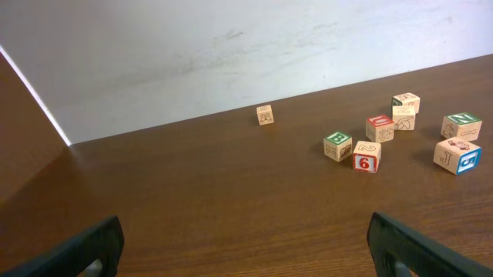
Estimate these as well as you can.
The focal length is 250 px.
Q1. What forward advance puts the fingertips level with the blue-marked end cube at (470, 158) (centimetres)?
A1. Roughly 18 centimetres

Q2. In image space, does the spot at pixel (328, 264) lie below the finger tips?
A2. Yes

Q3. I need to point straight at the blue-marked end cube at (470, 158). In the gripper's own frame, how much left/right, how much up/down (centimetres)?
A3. 27 centimetres right / 8 centimetres down

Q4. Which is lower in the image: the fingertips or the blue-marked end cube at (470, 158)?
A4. The fingertips

